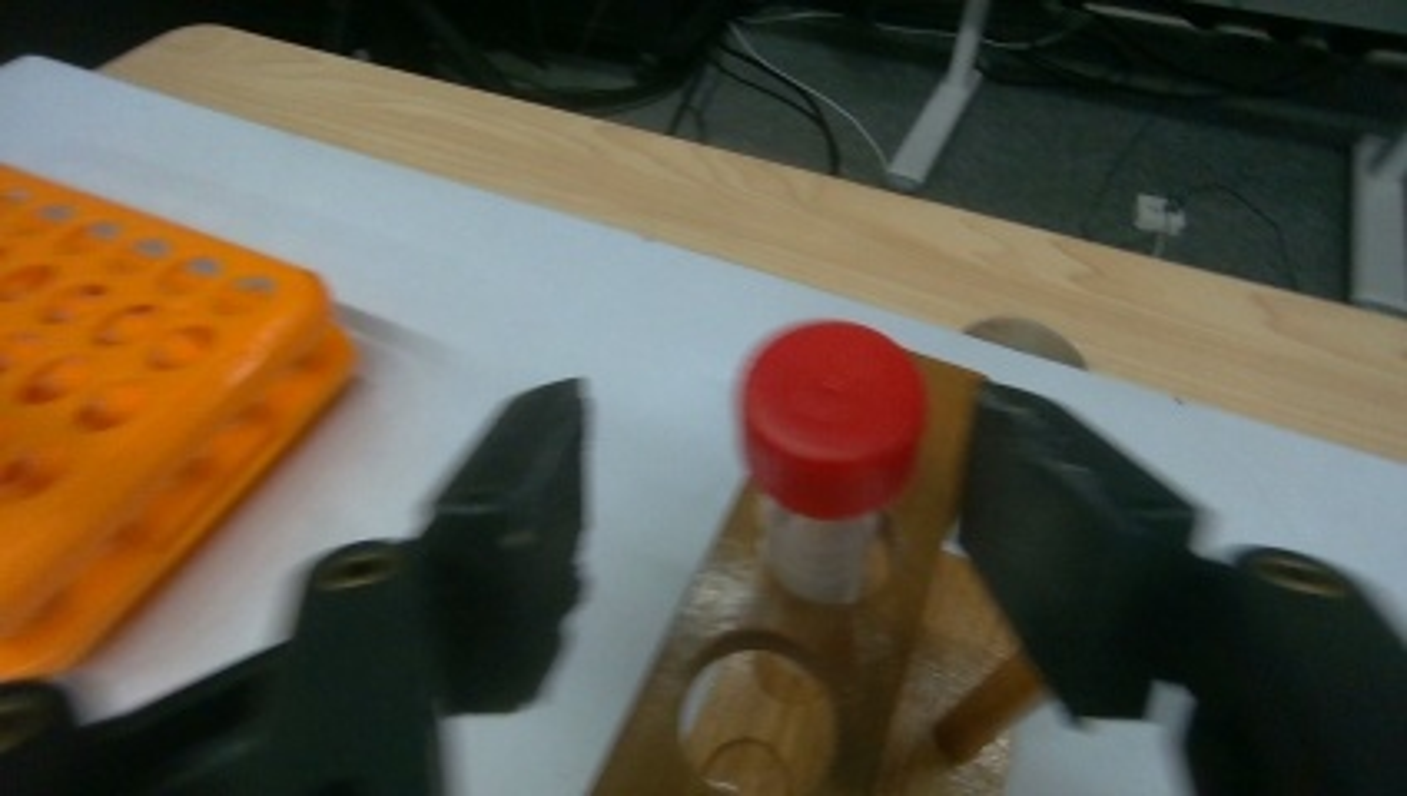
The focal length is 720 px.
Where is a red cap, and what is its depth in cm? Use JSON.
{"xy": [824, 452], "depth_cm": 8.0}
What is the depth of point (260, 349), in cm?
20.2
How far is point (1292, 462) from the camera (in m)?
0.224
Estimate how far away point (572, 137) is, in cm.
37.8
